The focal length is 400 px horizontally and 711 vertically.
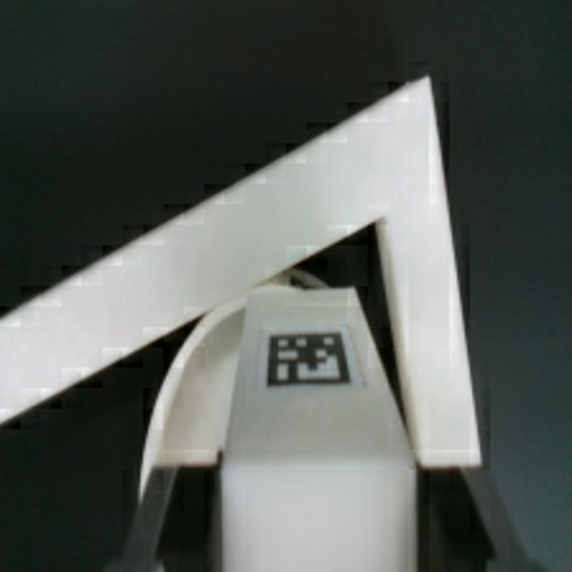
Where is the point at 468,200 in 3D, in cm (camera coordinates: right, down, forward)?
(7.2, -1.8, 16.3)

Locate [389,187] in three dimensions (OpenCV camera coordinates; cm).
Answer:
(3.3, -1.8, 13.5)

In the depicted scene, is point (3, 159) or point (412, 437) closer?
point (412, 437)

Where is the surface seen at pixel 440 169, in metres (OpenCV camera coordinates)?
(0.050, -0.021, 0.134)

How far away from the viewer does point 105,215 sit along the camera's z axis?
170 mm

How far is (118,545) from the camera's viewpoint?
0.619ft

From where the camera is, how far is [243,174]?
0.165 metres

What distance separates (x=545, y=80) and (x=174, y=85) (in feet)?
0.476

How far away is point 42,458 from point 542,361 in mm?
222

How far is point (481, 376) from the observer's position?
0.172 metres

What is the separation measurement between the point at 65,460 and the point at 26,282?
0.048 meters

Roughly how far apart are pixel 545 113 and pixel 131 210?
0.168 metres

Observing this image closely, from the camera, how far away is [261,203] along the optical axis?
0.137m

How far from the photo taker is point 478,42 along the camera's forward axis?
0.156 m

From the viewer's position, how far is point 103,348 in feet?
0.478

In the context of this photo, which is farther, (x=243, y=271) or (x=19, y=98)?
(x=19, y=98)

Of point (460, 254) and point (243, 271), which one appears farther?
point (460, 254)

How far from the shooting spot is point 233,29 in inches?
6.26

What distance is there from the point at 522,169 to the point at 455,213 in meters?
0.027

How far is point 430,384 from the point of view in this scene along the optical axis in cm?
14.3

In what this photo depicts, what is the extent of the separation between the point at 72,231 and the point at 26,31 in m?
0.048
